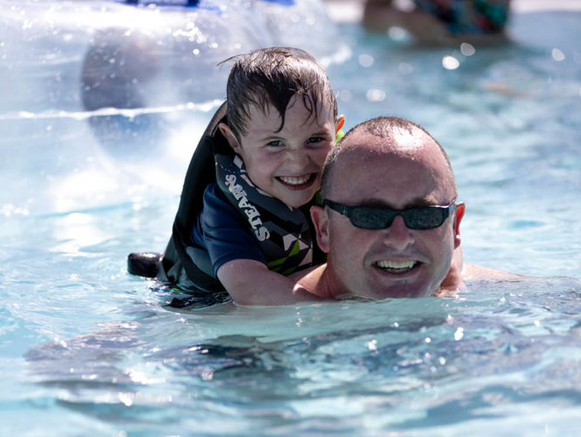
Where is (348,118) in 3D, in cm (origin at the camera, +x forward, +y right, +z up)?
(1491, 42, 73)

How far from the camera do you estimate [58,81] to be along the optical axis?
35.4 feet

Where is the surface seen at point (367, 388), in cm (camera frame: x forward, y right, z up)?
(563, 21, -47)

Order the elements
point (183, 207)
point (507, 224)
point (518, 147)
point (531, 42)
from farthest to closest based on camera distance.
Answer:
point (531, 42), point (518, 147), point (507, 224), point (183, 207)

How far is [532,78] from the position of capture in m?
18.1

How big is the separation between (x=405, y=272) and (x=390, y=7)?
1772 cm

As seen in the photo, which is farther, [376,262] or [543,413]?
[376,262]

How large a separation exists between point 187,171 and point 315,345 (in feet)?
5.80

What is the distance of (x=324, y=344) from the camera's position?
244 inches

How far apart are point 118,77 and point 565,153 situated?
3377mm

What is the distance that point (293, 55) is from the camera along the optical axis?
6996mm

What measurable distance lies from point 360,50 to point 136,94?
1057 cm

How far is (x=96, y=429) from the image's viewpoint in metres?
5.36

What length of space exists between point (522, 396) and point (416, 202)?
0.90 meters

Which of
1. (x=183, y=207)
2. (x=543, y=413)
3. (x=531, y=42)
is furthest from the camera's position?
(x=531, y=42)

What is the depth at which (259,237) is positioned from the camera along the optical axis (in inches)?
282

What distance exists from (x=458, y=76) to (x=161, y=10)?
7.23 meters

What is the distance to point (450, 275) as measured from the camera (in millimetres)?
7043

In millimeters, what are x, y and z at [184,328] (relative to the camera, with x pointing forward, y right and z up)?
(6812, -352, -363)

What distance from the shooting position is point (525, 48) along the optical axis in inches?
824

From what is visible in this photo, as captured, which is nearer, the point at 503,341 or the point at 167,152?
the point at 503,341

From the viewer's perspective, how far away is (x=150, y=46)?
37.2 ft
